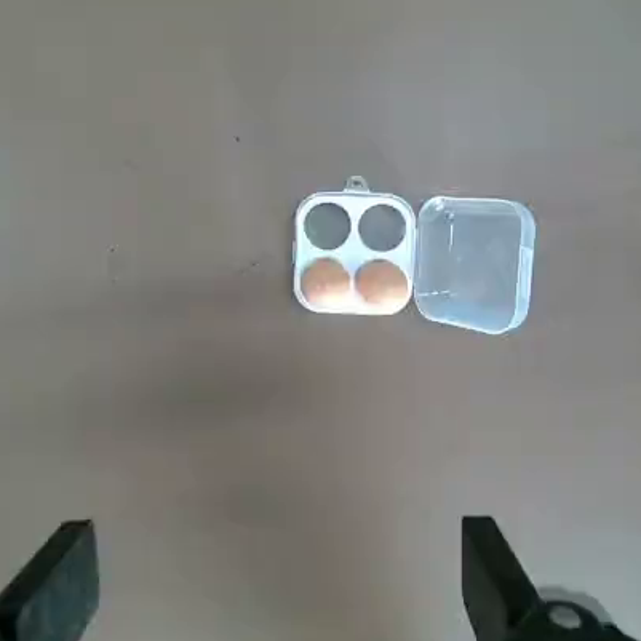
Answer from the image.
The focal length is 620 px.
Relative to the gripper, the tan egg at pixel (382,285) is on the right.
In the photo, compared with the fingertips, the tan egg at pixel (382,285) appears higher.
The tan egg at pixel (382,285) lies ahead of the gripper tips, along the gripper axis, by 37 cm.
